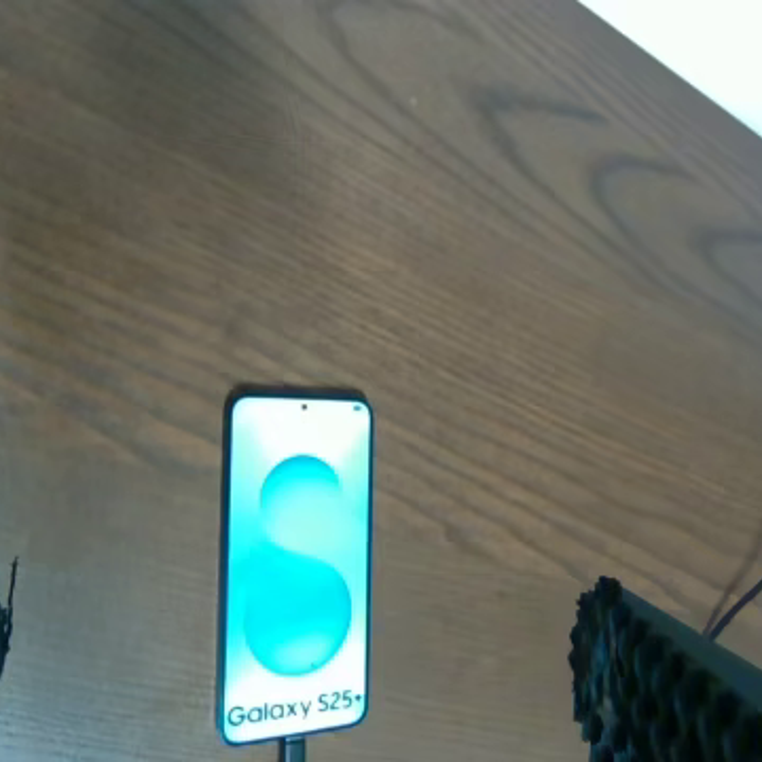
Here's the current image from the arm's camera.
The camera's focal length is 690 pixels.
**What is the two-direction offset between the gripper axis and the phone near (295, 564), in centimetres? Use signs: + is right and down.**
(0.3, 14.4)

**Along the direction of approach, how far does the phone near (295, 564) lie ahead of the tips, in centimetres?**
17.8

